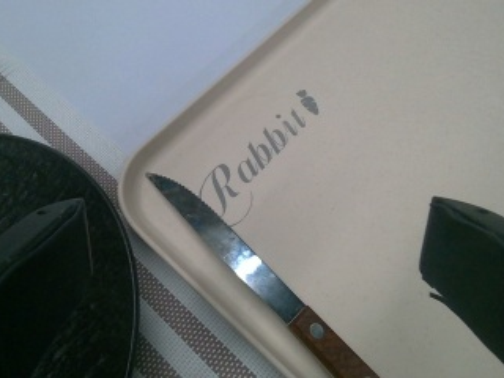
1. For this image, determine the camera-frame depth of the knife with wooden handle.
14.9 centimetres from the camera.
